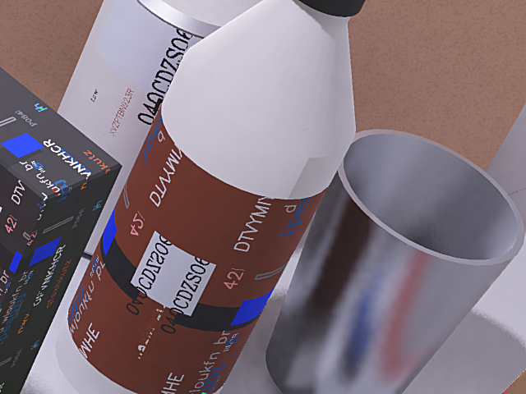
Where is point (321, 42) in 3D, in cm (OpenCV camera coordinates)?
(2.0, -5.2, 65.2)

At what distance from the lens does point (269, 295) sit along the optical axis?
715 millimetres

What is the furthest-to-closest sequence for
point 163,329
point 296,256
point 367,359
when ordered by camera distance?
point 296,256, point 367,359, point 163,329

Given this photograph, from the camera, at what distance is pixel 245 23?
661 mm

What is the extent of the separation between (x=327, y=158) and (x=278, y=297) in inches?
6.68

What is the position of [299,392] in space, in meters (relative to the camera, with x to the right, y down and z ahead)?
(0.015, 0.078, 0.771)

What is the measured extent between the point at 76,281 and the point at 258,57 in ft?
0.55

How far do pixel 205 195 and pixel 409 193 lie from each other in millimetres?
141

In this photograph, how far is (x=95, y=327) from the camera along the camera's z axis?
28.16 inches

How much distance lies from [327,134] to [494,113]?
0.22 m

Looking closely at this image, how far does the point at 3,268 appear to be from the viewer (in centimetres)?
54.6

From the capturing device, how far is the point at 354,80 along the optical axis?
33.70 inches

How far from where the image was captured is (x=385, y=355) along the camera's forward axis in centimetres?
74.8

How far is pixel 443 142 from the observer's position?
879mm

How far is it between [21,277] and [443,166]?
27.0cm

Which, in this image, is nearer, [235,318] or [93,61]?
[235,318]

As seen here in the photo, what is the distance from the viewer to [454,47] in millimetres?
848

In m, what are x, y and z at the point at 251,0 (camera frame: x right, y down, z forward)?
(-0.004, -0.078, 0.760)

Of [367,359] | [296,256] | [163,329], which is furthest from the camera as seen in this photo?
[296,256]

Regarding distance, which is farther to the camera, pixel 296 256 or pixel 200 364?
pixel 296 256

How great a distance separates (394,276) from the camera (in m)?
0.72

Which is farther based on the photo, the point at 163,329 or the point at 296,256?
the point at 296,256

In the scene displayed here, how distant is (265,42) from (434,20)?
0.664ft
